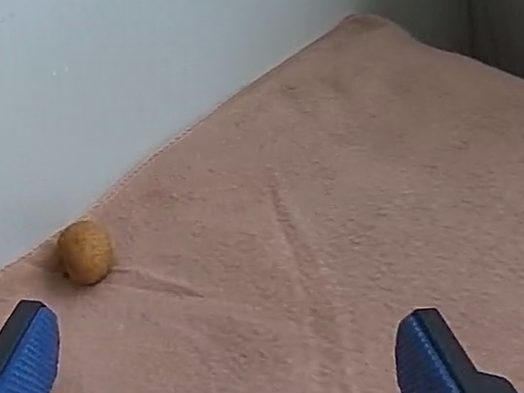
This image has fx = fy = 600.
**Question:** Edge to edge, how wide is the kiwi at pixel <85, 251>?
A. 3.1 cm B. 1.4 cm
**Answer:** A. 3.1 cm

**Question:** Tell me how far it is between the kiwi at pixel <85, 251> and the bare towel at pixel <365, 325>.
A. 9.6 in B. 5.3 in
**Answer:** B. 5.3 in

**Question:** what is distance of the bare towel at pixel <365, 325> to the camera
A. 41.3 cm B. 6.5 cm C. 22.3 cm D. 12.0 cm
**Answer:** C. 22.3 cm

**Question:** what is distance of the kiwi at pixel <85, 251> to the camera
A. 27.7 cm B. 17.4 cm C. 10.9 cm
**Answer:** A. 27.7 cm

